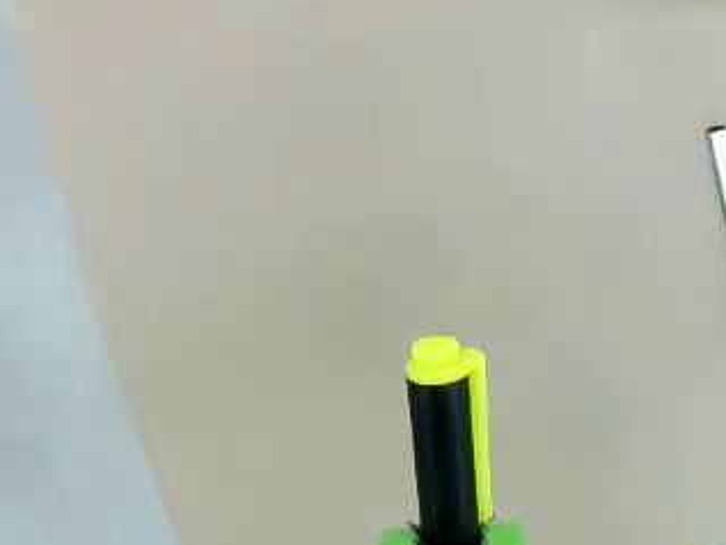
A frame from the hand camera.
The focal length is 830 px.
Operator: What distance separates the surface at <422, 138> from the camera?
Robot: Close to 17.6 in.
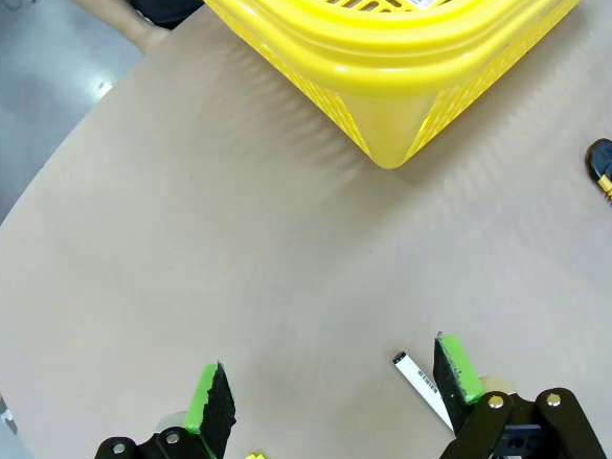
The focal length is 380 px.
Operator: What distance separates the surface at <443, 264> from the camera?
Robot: Close to 9.2 in.
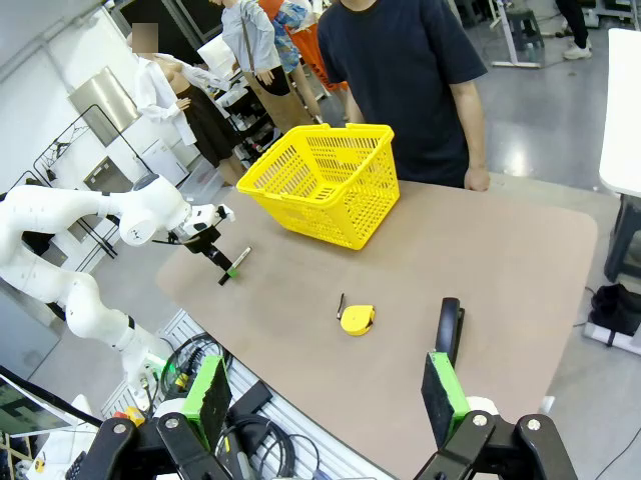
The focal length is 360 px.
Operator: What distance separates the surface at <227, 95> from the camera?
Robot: Close to 119.3 in.
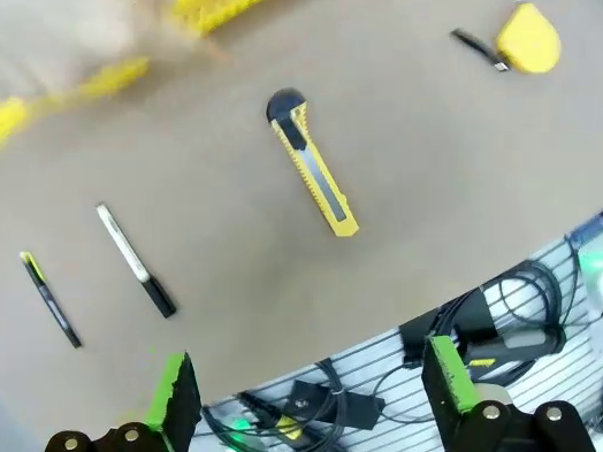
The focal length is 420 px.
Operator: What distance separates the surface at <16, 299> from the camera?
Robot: Close to 16.7 in.
